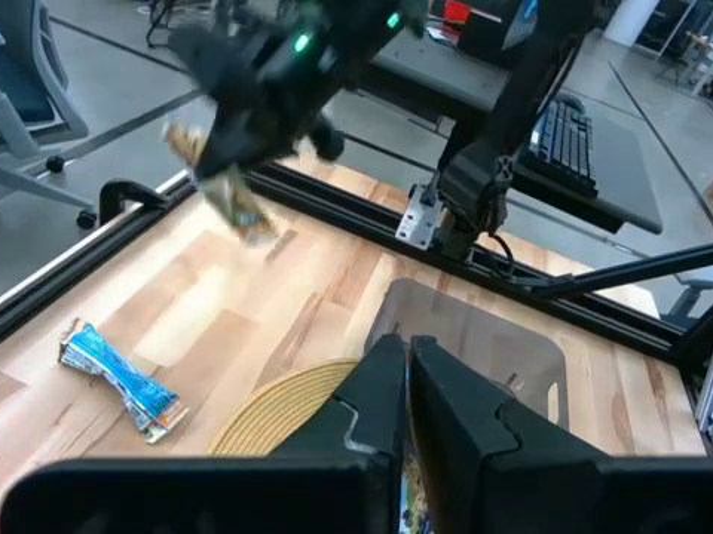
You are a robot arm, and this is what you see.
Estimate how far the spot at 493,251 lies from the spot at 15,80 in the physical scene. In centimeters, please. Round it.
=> About 141 centimeters.
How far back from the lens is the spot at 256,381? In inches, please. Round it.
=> The spot at 256,381 sits about 18 inches away.
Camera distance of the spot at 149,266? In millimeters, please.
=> I'd say 542 millimeters.
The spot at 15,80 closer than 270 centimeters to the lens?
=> Yes.
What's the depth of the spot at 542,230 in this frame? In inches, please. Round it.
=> The depth is 104 inches.
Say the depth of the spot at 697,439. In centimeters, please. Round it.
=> Around 57 centimeters.
